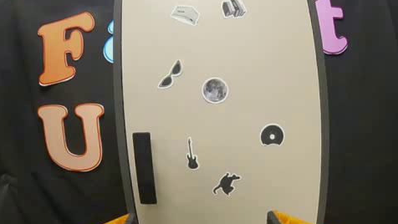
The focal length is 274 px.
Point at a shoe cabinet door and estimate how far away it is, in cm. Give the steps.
Location: (221, 126)
Opposite edges: (124, 129), (327, 124)
Span in the image = √((327 − 124)² + (129 − 124)²) = 203 px
Physical span ≈ 37.9 cm
Depth = focal length × physical span / span in the image = 274 × 37.9 / 203 = 51.2 cm
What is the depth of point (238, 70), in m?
0.48
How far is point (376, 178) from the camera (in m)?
1.02
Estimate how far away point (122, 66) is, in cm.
48.8
